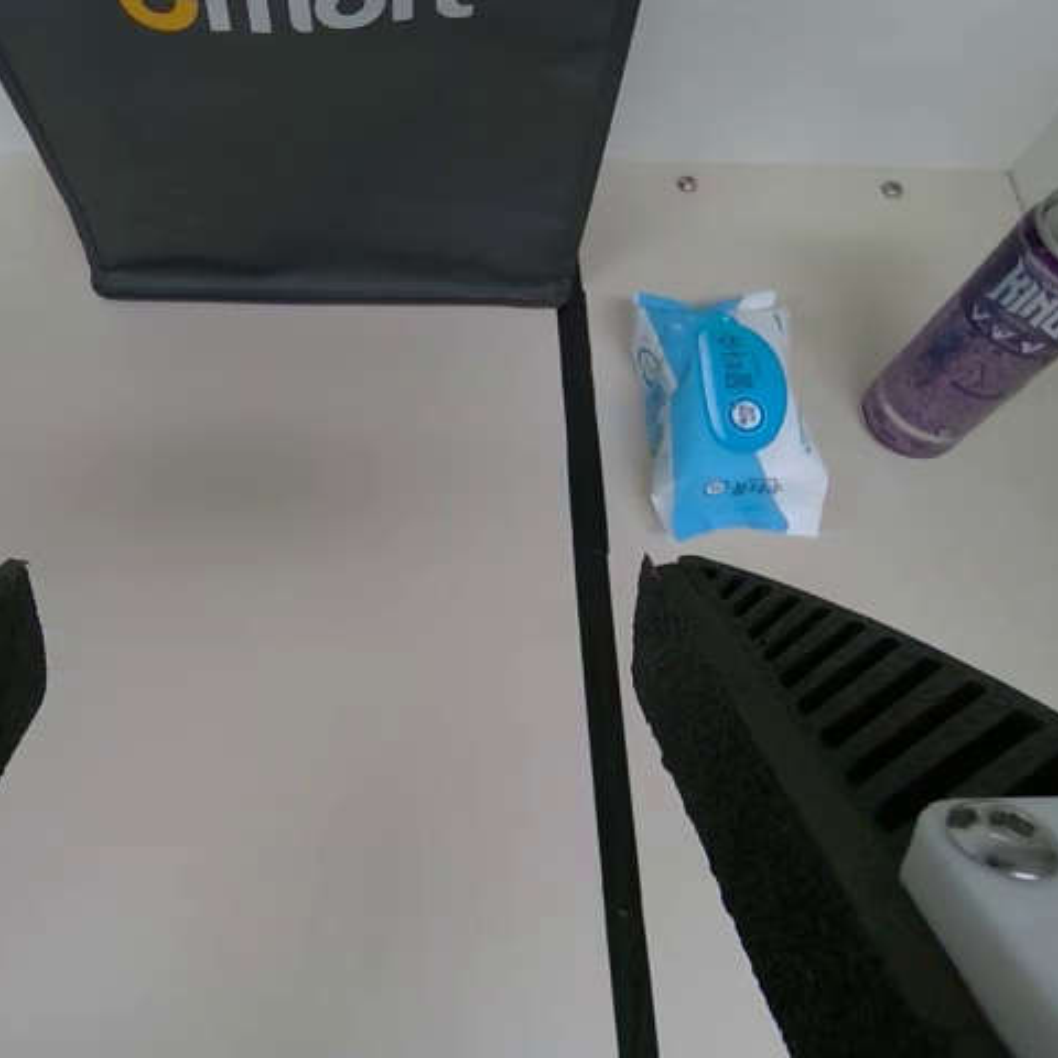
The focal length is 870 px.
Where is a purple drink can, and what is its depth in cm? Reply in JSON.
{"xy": [984, 340], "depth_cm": 41.0}
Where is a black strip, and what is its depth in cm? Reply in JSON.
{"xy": [594, 552], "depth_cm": 46.9}
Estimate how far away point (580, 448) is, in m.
0.496
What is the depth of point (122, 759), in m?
0.420
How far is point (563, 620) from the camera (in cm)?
45.3
